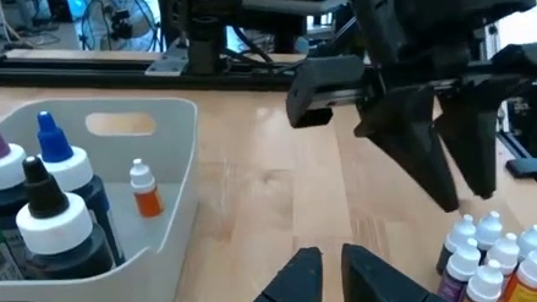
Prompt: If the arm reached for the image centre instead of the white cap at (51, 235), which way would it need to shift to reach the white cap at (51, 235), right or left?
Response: left

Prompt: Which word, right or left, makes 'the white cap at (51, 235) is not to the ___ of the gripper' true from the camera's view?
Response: right

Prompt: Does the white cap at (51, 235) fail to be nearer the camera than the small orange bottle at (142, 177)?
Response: no

